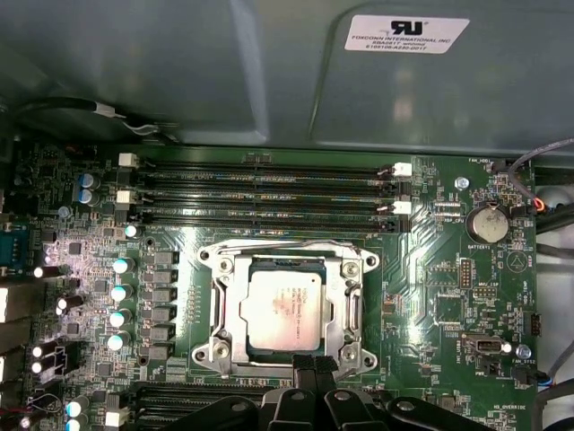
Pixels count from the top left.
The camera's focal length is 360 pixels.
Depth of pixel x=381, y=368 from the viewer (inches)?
About 7.8 inches.
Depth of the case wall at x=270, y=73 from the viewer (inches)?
About 4.8 inches.
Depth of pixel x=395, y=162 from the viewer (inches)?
About 8.0 inches.
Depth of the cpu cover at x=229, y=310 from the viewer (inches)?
About 7.6 inches.
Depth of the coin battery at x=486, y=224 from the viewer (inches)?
About 7.8 inches.
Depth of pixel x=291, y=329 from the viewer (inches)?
About 7.5 inches.
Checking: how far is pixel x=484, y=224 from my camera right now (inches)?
I'd estimate 7.8 inches.
